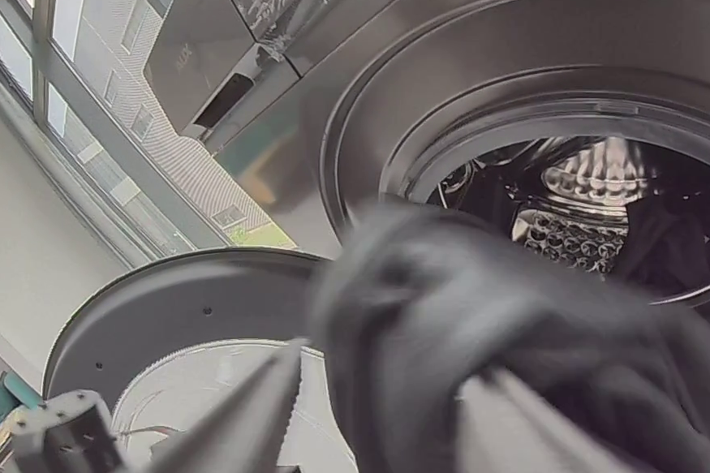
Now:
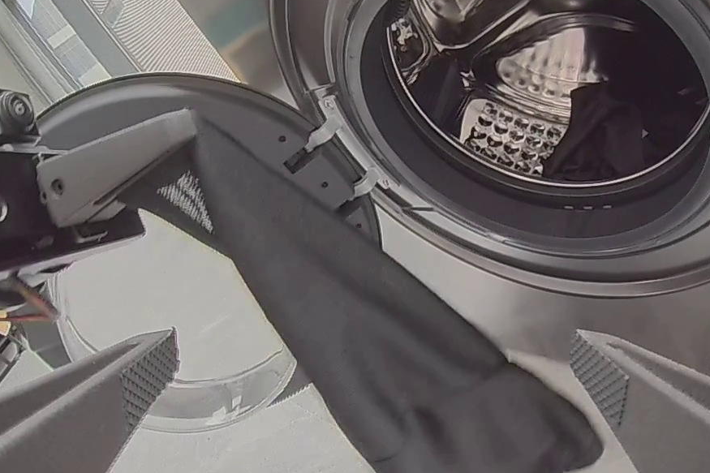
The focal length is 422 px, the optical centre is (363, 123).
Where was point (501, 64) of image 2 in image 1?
[547, 174]
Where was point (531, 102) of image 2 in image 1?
[582, 205]
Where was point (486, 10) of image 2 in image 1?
hidden
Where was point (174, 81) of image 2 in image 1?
[230, 257]
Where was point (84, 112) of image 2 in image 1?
[143, 295]
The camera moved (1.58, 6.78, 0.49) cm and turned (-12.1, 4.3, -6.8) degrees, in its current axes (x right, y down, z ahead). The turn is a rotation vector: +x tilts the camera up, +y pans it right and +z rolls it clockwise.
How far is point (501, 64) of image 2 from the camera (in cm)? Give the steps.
Match in image 1: (547, 174)
Lens distortion: too large to triangulate
Estimated depth ≈ 63.8 cm
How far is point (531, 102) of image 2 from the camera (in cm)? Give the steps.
Match in image 1: (582, 205)
Lens distortion: too large to triangulate
Estimated depth ≈ 63.2 cm
